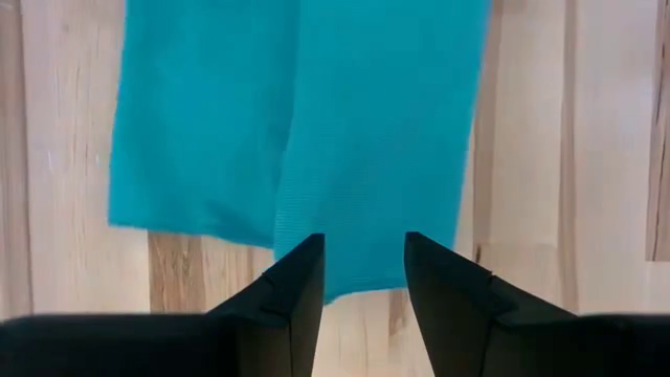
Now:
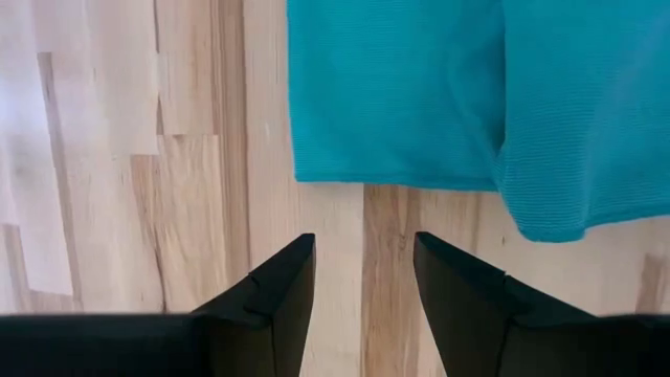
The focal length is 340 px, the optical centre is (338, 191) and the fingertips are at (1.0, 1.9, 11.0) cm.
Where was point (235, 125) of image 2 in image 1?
[14, 156]
